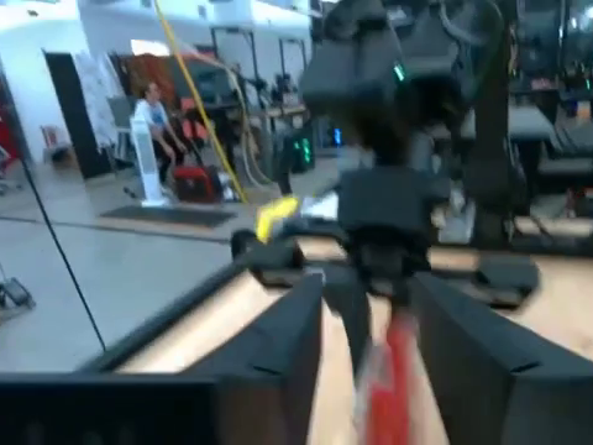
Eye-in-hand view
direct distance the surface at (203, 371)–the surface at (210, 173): 4.52 metres
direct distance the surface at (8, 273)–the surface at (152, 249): 1.01 metres
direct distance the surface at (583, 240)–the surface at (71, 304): 2.78 metres
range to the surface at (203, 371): 0.06 metres
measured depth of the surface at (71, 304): 2.61 metres
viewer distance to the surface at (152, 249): 3.40 metres
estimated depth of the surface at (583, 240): 0.57 metres
